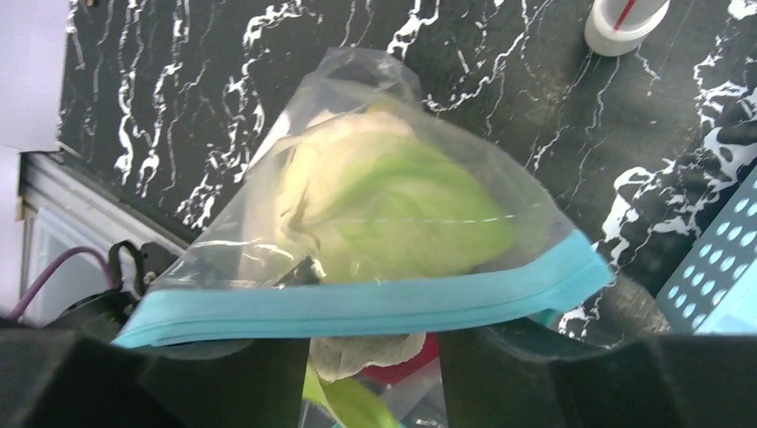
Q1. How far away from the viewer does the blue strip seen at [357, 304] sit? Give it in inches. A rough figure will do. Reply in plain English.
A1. It's roughly 3 inches from the lens.

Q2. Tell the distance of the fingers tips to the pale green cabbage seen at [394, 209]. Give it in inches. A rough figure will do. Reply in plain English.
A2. It measures 2 inches.

